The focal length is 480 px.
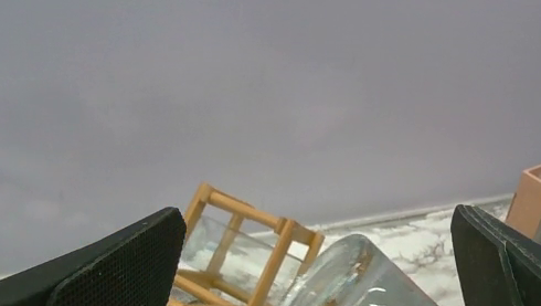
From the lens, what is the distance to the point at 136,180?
77.6cm

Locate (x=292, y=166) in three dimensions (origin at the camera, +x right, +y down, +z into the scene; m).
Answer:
(0.040, 0.023, 0.836)

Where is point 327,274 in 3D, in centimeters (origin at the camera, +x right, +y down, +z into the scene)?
(3.7, 7.7, 30.1)

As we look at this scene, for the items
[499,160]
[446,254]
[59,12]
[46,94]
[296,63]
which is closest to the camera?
[59,12]

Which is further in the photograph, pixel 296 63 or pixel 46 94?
pixel 296 63

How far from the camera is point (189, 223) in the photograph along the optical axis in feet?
1.896

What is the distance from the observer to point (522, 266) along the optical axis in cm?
9.0

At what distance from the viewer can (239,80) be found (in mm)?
732

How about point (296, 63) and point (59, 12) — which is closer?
point (59, 12)

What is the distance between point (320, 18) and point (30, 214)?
0.520m

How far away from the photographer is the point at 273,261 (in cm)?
52.3

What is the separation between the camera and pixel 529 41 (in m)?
0.829

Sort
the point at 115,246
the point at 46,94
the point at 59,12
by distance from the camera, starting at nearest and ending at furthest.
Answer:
1. the point at 115,246
2. the point at 59,12
3. the point at 46,94

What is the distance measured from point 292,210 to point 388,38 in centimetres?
35.2

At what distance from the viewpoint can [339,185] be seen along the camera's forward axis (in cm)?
88.3

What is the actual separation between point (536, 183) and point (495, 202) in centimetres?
46.7

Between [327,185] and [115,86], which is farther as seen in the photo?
[327,185]

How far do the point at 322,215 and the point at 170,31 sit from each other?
0.440 metres

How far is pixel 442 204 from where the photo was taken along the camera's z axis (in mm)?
975

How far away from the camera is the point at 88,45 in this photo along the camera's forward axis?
0.660 meters

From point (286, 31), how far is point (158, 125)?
9.25 inches

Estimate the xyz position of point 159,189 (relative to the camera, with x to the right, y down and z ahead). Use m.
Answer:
(-0.173, 0.058, 0.794)

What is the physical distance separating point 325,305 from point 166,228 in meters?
0.180
